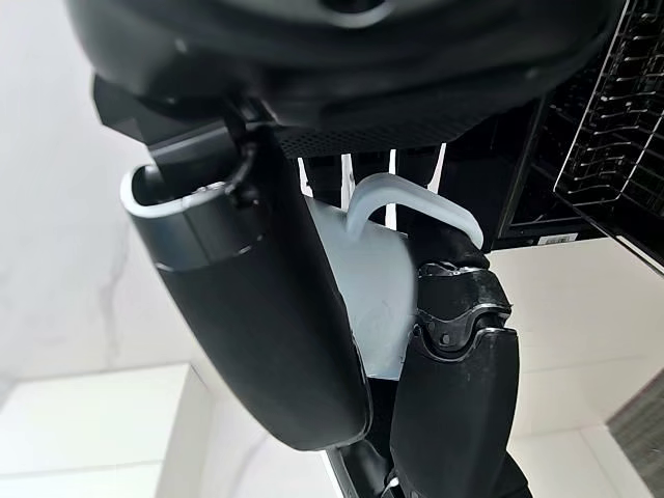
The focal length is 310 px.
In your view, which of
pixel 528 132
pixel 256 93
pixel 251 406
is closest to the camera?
pixel 256 93

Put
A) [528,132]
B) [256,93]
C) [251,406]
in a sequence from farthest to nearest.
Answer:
[528,132]
[251,406]
[256,93]

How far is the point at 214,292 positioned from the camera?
61 mm

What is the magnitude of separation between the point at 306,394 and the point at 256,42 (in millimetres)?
72

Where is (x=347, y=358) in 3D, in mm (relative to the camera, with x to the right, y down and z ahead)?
(4, 25, 78)

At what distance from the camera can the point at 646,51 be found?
322mm

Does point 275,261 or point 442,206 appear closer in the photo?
point 275,261

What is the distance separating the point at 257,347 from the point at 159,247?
0.029 m

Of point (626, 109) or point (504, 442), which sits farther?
point (626, 109)

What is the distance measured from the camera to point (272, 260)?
61 millimetres

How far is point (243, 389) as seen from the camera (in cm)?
7.6

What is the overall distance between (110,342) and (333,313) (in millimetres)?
1020

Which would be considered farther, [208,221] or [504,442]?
[504,442]

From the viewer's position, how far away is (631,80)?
0.335 m

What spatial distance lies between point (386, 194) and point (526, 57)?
4.1 centimetres

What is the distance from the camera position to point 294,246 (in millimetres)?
63

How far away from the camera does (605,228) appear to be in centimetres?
42.2

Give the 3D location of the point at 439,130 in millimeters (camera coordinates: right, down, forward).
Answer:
(24, -27, 67)

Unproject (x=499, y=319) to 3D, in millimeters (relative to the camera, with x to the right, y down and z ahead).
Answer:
(44, 16, 81)

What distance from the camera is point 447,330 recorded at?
83mm

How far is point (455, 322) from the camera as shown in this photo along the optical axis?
0.082 metres
